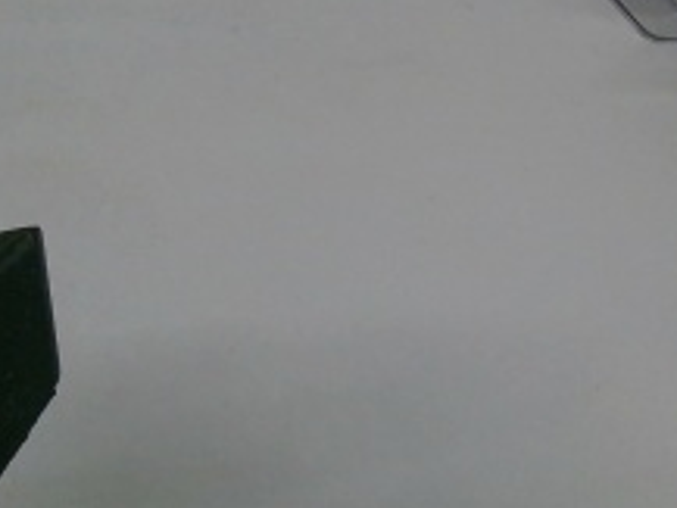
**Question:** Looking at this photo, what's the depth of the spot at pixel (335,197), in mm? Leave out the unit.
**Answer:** 224

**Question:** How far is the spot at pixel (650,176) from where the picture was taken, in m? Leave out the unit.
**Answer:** 0.275

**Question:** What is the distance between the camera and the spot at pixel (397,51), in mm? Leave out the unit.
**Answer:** 287

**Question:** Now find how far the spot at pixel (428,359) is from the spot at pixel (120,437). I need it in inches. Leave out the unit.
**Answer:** 3.4

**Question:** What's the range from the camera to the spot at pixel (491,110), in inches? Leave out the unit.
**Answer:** 10.9

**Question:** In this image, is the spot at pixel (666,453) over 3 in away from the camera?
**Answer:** yes

